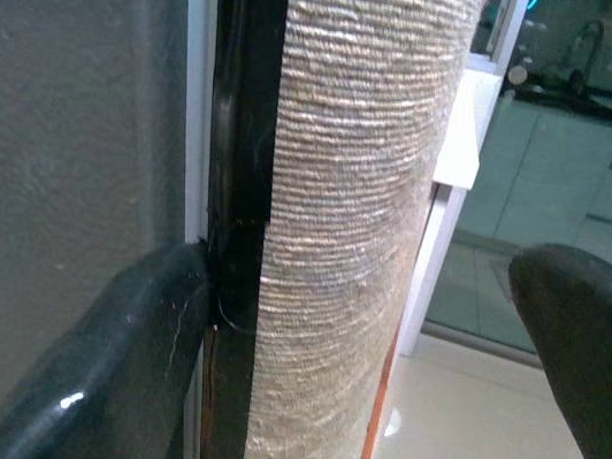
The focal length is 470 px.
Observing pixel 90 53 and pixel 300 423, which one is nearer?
pixel 90 53

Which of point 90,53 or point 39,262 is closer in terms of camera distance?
point 90,53

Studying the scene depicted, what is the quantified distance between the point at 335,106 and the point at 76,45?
46 millimetres

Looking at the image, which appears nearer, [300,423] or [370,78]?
[370,78]

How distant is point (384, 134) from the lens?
0.084 meters

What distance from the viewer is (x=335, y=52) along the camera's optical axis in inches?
2.79

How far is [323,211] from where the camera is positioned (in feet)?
0.286

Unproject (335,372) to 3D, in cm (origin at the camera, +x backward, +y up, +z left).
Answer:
(-11.3, -3.4, -0.7)

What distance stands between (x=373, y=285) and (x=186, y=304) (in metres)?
0.042

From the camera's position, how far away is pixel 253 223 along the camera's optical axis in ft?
0.274

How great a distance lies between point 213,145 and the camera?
3.11 inches

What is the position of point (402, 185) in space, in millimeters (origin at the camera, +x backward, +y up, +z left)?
(-95, 9, -20)

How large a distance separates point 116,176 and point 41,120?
0.016m

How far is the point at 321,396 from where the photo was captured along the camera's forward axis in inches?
4.52

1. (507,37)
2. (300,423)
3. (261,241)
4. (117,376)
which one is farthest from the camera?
(507,37)

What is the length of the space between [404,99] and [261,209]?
0.032 metres

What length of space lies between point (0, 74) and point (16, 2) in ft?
0.044

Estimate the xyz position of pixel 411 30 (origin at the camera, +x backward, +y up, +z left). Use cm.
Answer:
(-7.3, 3.2, -1.7)

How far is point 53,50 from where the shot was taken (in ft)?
0.266

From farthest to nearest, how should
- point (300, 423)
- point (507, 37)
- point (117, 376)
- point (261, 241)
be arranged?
1. point (507, 37)
2. point (300, 423)
3. point (261, 241)
4. point (117, 376)

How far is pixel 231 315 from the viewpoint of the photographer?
0.311 ft

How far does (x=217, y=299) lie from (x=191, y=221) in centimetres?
1.6

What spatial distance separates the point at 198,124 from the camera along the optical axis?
0.087 metres
